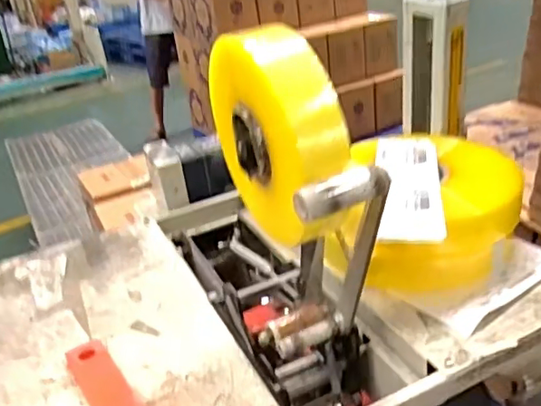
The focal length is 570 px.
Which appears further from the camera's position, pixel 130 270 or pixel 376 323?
pixel 130 270

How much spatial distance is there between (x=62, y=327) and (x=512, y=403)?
1.764 feet

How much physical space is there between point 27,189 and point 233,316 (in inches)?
85.63

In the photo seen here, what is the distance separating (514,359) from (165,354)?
0.39m

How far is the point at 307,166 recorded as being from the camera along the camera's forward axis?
18.52 inches

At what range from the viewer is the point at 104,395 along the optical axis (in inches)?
23.91

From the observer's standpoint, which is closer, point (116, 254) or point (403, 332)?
point (403, 332)

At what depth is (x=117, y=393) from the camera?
60.7 centimetres

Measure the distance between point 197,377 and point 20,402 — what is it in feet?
0.61

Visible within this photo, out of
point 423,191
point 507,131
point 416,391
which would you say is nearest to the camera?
point 416,391

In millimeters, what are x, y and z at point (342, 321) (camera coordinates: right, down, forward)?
(83, 138, 657)

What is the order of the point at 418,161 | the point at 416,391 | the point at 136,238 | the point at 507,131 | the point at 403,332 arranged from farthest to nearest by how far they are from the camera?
the point at 507,131 > the point at 136,238 > the point at 418,161 > the point at 403,332 > the point at 416,391

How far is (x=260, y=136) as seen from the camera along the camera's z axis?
1.745ft

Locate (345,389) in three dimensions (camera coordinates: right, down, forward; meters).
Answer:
(0.093, 0.231, 0.701)

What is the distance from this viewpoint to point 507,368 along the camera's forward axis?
2.029 feet

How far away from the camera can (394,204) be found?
2.291ft

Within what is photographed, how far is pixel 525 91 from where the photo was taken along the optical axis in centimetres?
192.2

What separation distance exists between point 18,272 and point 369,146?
0.55 m

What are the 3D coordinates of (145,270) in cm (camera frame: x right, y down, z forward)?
(-18.1, 9.8, 83.1)

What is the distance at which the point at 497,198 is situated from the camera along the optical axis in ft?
2.36

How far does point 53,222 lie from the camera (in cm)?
228.1

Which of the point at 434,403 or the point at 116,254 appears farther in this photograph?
the point at 116,254

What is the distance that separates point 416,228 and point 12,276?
1.914 ft
